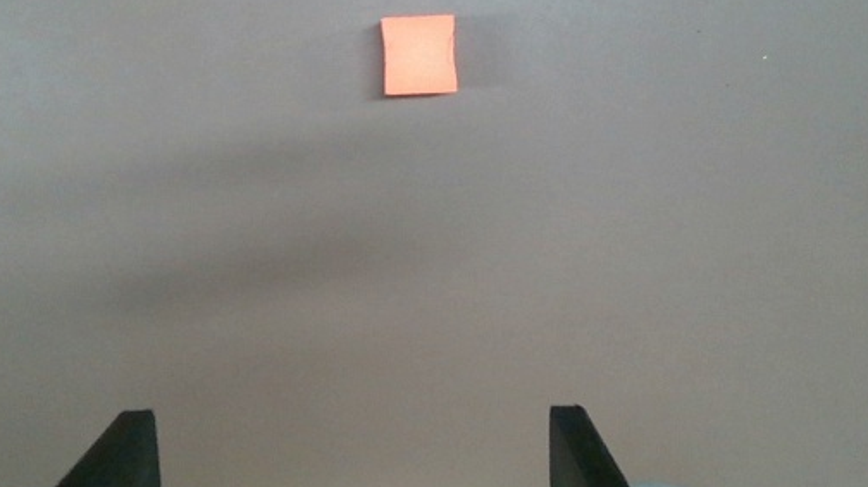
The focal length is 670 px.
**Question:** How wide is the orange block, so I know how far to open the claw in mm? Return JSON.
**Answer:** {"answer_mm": 59}

